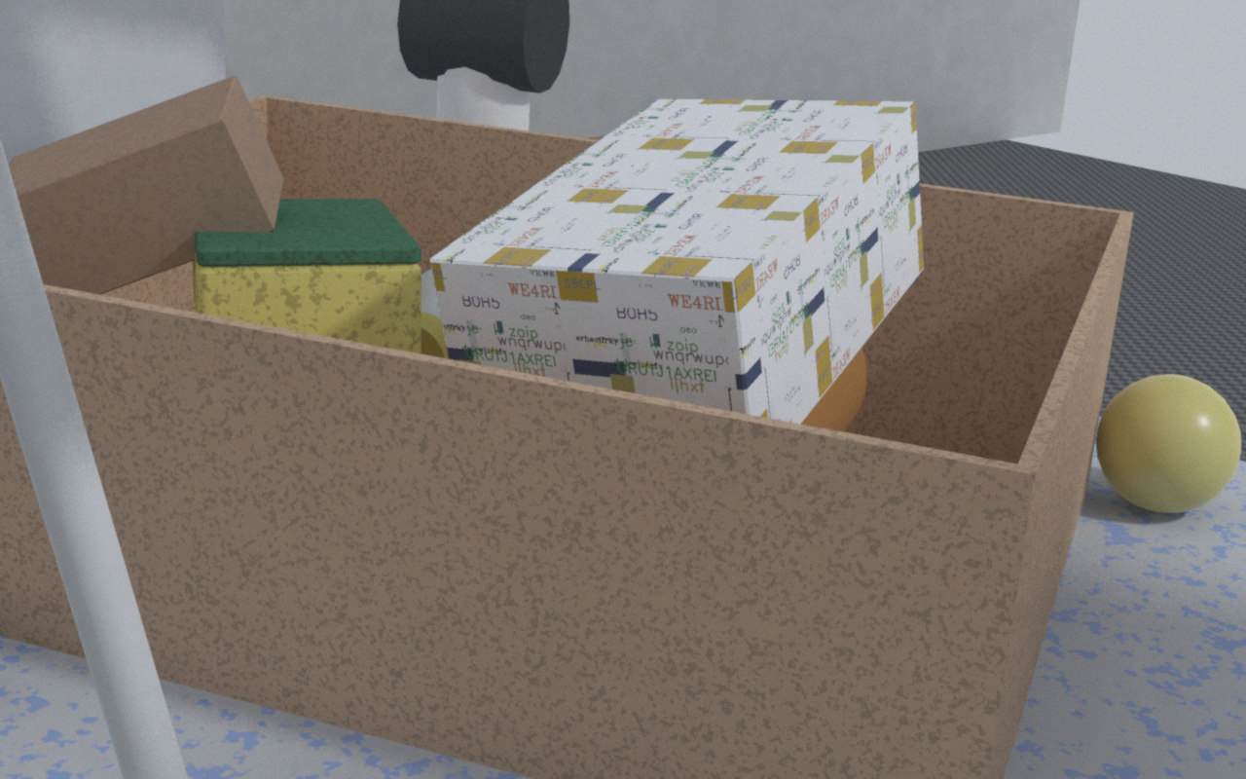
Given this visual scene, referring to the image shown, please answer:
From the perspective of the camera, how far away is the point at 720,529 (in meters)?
0.427

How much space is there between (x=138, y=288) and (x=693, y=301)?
0.344 meters

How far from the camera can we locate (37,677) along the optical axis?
1.669 ft

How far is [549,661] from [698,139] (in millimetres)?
195

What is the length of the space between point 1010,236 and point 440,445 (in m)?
0.315

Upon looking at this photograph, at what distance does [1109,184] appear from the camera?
5011 mm

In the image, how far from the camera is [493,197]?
751 mm

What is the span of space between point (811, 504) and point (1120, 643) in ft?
0.681

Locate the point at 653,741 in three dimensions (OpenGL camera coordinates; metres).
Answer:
(0.008, -0.097, -0.454)

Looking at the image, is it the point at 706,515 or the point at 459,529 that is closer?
the point at 706,515

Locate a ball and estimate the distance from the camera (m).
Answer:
[1168, 443], 0.649 m

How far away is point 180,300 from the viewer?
29.13 inches

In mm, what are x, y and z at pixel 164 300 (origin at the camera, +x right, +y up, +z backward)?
(-202, 39, -728)

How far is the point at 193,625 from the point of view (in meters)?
0.501

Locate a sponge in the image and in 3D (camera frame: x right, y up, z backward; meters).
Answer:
(317,274), at (-0.100, 0.038, -0.544)

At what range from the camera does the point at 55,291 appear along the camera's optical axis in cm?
48.1

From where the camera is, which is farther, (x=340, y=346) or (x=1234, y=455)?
(x=1234, y=455)

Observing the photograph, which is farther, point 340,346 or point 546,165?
point 546,165

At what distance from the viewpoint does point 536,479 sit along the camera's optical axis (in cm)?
44.2
